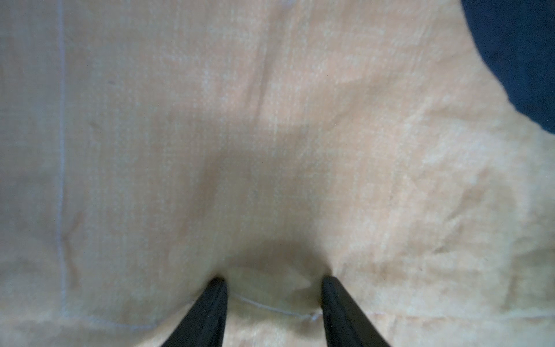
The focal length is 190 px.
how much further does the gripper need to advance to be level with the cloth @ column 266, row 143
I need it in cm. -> Approximately 2.1 cm.
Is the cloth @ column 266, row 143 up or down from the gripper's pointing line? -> Up.
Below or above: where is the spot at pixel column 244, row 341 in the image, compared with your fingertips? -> Below.
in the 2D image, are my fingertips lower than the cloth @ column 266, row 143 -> Yes.
